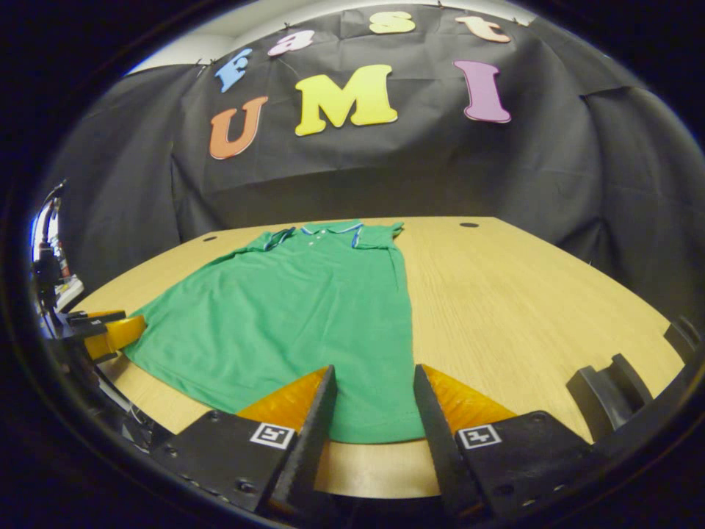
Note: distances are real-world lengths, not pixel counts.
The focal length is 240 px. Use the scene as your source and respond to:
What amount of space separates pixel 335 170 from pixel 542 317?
711 millimetres

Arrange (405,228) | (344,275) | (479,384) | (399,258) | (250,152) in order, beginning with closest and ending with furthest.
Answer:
(479,384)
(344,275)
(399,258)
(405,228)
(250,152)

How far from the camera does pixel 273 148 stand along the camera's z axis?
2.372 feet

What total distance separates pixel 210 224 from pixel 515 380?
44.55 inches

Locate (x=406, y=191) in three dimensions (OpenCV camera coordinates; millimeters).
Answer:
(165, -263, 694)

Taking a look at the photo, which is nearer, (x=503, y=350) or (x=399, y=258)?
(x=503, y=350)

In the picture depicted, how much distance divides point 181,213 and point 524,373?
4.204 feet

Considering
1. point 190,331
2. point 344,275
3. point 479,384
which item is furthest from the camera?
point 344,275

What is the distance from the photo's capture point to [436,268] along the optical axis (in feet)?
1.11

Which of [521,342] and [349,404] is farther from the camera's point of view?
[521,342]

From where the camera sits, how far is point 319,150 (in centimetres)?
69.2

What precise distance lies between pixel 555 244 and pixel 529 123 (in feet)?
1.53

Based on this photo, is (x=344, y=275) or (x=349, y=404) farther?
(x=344, y=275)

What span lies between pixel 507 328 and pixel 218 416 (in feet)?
0.78

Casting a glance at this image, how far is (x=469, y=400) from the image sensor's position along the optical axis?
8.8cm

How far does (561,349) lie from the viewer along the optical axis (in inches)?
5.27

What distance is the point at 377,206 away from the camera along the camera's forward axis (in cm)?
74.1

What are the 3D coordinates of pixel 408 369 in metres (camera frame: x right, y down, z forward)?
(0.042, 0.092, 0.161)

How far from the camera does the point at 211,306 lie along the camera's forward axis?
0.903 feet

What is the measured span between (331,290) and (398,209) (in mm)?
521

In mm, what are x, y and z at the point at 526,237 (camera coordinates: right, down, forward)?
(411, -77, 443)

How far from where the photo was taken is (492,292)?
249mm
